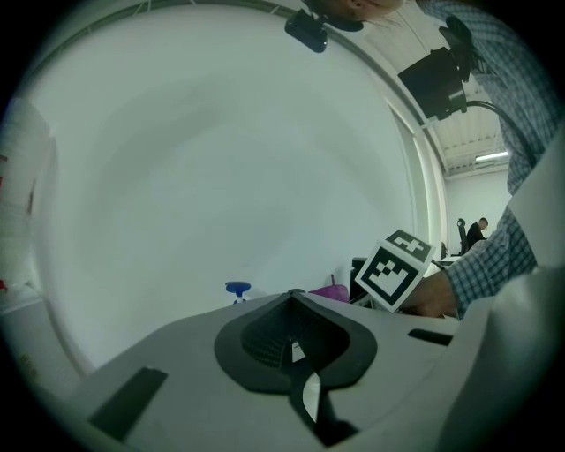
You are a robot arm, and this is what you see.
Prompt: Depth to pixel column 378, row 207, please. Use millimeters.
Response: 419 mm, roughly.

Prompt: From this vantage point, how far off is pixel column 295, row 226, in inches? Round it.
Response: Close to 11 in.

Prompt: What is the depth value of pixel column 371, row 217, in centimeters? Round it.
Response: It's about 40 cm away.

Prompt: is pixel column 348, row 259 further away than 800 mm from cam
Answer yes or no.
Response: No

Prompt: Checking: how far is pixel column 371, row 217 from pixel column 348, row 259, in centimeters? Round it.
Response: Estimated: 17 cm.

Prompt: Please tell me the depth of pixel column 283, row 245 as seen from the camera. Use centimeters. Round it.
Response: Maybe 27 cm.

